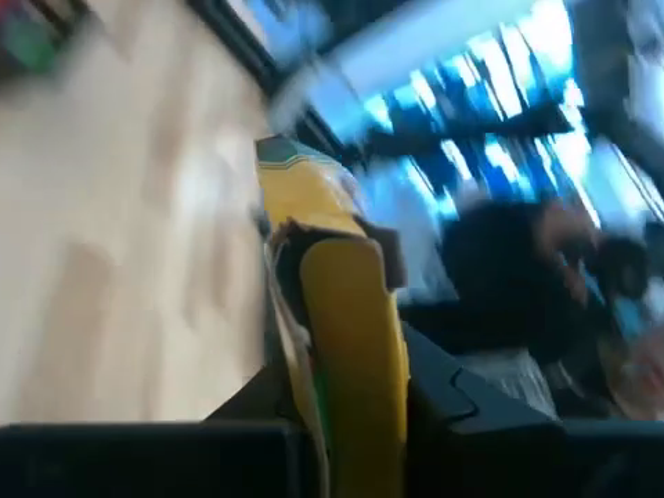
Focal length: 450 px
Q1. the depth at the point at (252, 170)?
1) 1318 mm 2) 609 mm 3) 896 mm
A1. 2

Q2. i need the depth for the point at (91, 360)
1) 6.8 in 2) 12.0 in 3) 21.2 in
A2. 2

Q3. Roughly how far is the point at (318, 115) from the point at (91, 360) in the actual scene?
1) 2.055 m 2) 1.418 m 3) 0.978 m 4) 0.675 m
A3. 4

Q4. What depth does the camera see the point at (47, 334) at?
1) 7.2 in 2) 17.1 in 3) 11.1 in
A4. 3

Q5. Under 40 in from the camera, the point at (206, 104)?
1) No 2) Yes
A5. 2

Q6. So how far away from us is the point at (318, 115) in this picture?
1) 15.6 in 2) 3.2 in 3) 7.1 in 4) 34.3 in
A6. 4

